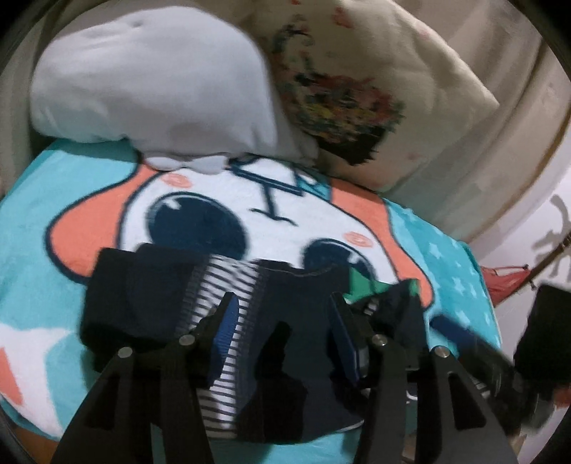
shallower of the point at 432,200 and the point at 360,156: point at 360,156
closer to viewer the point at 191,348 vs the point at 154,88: point at 191,348
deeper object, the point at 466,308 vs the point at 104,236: point at 466,308
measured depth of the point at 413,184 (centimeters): 43.1
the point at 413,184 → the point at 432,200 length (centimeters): 10.3
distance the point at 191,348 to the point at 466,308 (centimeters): 53.6
